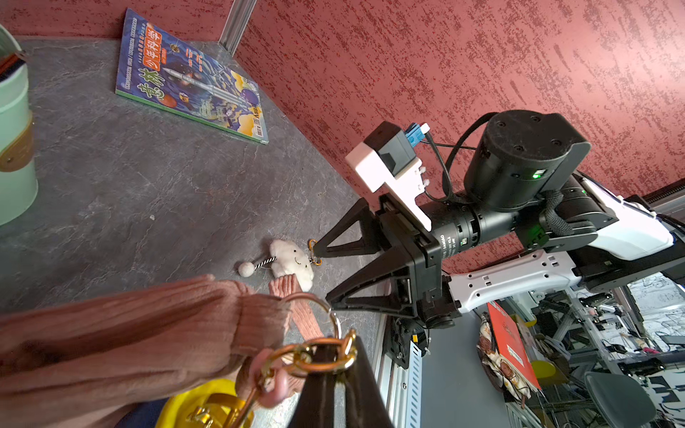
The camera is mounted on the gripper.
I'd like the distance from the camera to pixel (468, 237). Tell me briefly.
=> Judging by eye, pixel (468, 237) is 9.2 inches from the camera.
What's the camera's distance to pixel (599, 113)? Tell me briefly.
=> Pixel (599, 113) sits 20.8 inches from the camera.
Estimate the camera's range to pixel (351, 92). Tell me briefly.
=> The z-distance from the camera to pixel (351, 92) is 26.1 inches.
